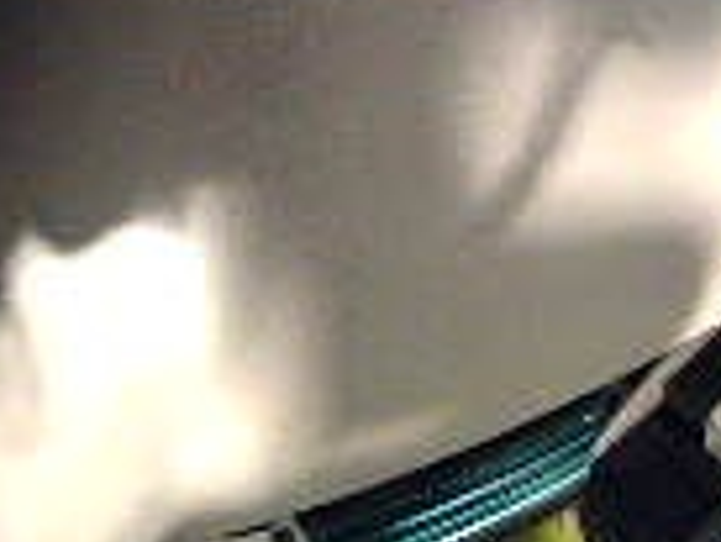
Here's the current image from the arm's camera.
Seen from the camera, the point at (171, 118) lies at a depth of 92mm.
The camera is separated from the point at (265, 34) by 89mm.
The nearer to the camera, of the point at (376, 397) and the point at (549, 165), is the point at (549, 165).
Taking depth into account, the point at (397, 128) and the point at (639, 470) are 931mm apart.
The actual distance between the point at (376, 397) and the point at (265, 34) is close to 116mm.
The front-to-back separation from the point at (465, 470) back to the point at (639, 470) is 407mm.
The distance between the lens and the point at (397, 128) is 104mm.
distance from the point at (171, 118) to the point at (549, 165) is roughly 111mm
